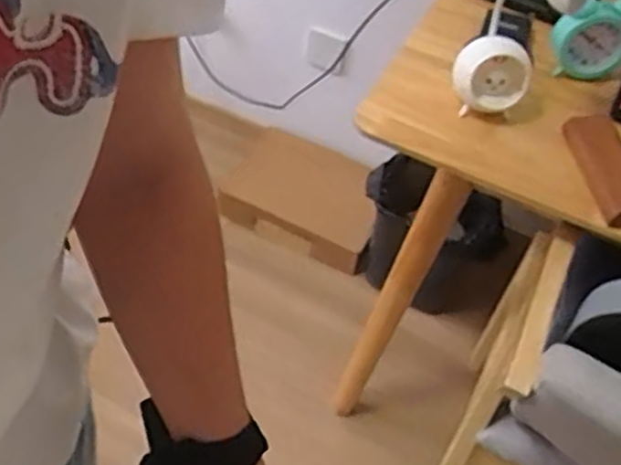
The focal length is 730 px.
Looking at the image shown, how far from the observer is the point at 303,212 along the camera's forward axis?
5.809 ft

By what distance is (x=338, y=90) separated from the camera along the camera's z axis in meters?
1.626

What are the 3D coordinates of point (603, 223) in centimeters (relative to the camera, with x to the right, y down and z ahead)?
(33.9, -1.3, 87.8)

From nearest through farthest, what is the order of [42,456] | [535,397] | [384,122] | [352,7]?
[42,456] < [535,397] < [384,122] < [352,7]

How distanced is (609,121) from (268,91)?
3.052 feet

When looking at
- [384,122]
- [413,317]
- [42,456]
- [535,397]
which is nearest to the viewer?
[42,456]

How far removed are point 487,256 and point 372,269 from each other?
0.979 feet

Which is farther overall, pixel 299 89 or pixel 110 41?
pixel 299 89

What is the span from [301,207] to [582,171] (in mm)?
926

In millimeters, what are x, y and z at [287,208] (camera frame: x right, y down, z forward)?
(-58, -60, 1793)

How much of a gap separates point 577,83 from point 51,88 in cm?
92.6

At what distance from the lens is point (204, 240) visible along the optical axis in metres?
0.427

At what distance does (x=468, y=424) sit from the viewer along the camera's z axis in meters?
1.061

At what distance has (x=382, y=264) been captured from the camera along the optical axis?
162.5 cm

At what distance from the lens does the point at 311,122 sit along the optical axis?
1727mm

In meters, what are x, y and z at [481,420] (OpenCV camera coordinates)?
(0.232, 0.254, 1.043)

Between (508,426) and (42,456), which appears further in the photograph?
(508,426)

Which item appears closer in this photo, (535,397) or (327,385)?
(535,397)

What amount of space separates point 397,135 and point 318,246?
84.9 centimetres

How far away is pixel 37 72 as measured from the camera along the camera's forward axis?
0.808 ft

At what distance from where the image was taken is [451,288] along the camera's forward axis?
61.30 inches

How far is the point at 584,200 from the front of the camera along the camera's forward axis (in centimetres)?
89.7

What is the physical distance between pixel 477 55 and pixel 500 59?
0.029 meters
